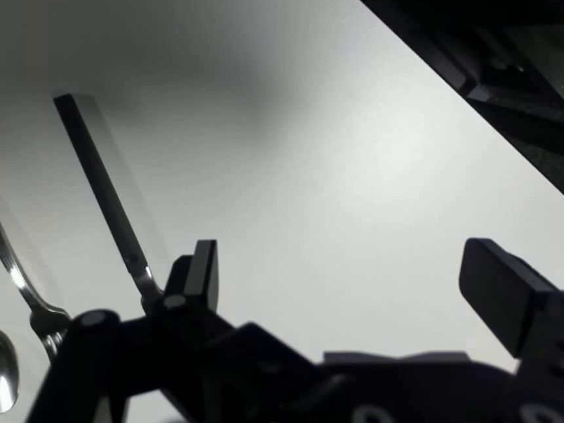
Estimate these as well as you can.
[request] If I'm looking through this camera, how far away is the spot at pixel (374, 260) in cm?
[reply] 30.6cm from the camera.
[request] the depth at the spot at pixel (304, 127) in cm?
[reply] 26.7cm, roughly.
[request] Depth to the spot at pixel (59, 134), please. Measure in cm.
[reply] That's 24.9cm.
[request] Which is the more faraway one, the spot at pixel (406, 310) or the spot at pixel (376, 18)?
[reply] The spot at pixel (406, 310) is deeper.
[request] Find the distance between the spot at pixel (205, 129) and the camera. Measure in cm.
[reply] Approximately 25.9cm.
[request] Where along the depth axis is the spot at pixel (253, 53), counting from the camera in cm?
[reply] Its depth is about 24.8cm.
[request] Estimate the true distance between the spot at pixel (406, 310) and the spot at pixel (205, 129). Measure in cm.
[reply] Looks like 18.9cm.
